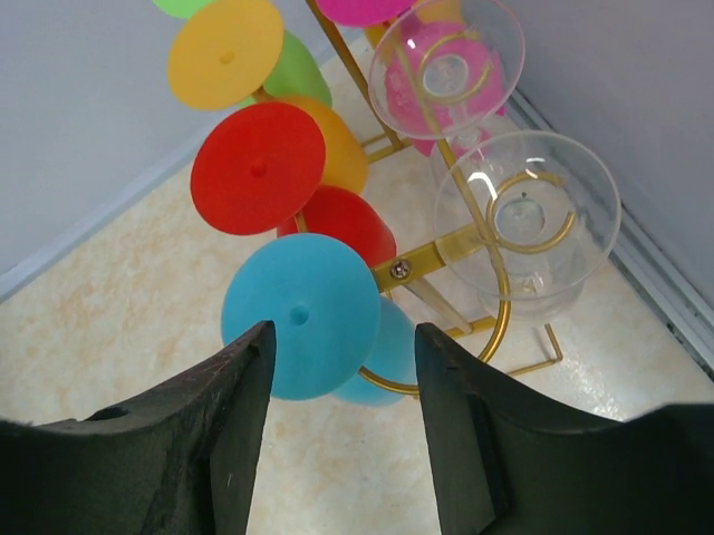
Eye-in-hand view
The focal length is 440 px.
What's the distance to the surface at <292, 297> from the camera position? In cm, please. 19.5 centimeters.
Is the surface at <685, 398> further back in the scene than the surface at <113, 348>? Return a boolean. False
Hey, which is nearer the camera, the surface at <249, 232> or the surface at <421, 309>? The surface at <249, 232>.
I wonder if the surface at <659, 117> is further away from the camera than the surface at <152, 376>. Return a boolean. False
